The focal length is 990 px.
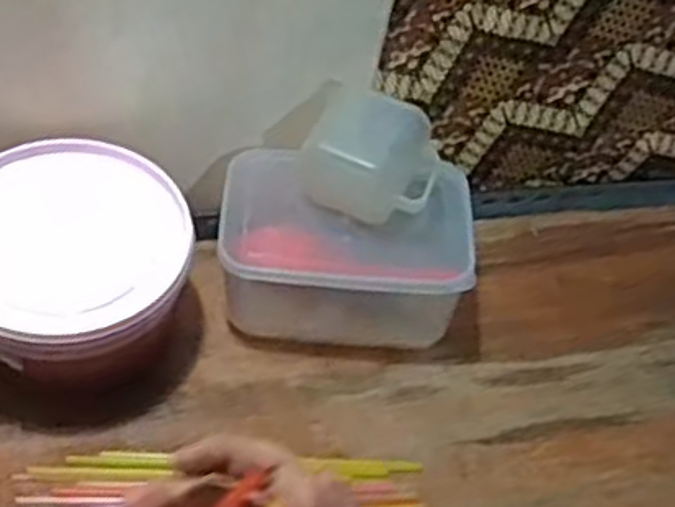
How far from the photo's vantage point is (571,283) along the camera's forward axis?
0.891 metres

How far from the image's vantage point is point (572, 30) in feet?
2.692

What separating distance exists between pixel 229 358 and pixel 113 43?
261 mm

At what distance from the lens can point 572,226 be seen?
36.58 inches

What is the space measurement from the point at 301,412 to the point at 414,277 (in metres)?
0.136

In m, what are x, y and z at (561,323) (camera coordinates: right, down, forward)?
(0.184, 0.059, 0.858)

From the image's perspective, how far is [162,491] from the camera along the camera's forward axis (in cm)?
37.7

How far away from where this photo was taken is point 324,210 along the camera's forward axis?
794 mm

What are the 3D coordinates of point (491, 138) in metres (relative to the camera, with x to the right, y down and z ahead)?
(0.130, -0.099, 0.886)

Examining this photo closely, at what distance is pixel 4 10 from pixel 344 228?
30.6 cm

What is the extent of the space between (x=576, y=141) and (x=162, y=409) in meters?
0.439

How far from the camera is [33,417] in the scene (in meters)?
0.738

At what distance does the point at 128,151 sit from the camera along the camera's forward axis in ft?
2.523

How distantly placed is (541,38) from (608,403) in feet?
0.962

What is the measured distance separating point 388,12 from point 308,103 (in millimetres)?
102

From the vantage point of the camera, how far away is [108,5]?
69.7 centimetres

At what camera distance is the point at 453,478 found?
0.737 m

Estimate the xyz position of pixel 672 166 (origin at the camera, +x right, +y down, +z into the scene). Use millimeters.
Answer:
(304, -80, 962)
